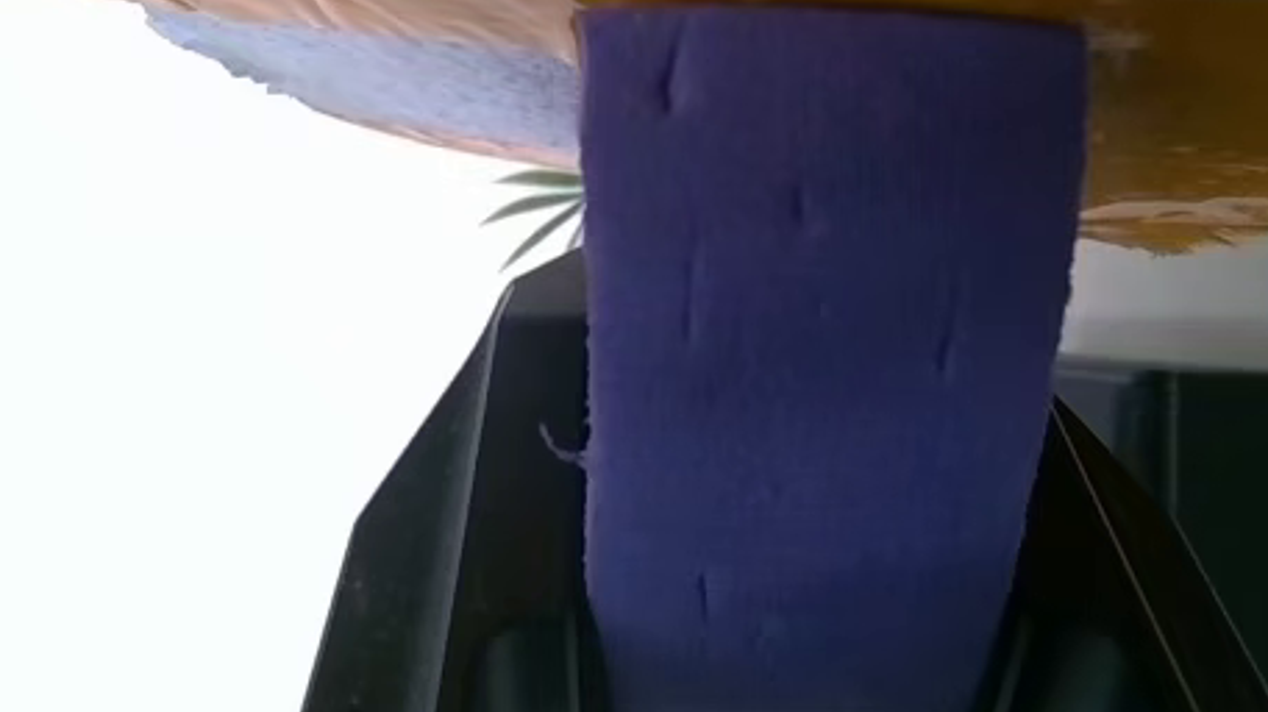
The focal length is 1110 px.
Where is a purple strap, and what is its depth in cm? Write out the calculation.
Location: (832, 193)
Opposite edges: (593, 401), (1046, 401)
Span in pixels = 1046 - 593 = 453 px
Physical span ~ 2.3 cm
Depth = focal length * physical span / span in pixels = 1110 * 2.3 / 453 = 5.6 cm
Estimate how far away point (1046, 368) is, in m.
0.056
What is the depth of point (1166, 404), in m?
0.330
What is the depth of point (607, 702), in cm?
6.2
